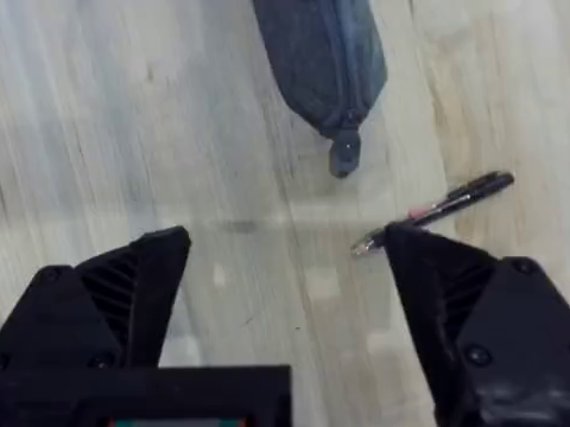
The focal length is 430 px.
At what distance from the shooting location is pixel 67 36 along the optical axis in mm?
313

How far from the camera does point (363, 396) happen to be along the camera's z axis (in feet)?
1.178

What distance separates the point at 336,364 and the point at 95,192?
231 millimetres

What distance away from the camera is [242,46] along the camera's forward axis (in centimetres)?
32.7

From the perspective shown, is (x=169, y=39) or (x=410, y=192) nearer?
(x=169, y=39)

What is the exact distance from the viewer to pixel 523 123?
14.11 inches

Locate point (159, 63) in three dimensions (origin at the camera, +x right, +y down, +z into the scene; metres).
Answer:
(-0.093, -0.112, 0.322)

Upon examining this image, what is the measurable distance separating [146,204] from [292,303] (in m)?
0.137

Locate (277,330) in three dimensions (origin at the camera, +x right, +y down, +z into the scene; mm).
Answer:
(-6, 93, 346)

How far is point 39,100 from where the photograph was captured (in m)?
0.314

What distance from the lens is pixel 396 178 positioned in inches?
13.75

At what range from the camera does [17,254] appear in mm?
320

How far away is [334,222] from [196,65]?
6.30 inches

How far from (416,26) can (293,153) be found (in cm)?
14.1

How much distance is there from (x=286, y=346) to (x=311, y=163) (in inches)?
5.82

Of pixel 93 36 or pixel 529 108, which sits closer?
pixel 93 36

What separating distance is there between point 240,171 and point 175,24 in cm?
11.9

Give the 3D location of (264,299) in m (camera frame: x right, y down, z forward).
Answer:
(-0.016, 0.068, 0.344)

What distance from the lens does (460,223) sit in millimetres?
358

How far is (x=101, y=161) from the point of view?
322 millimetres
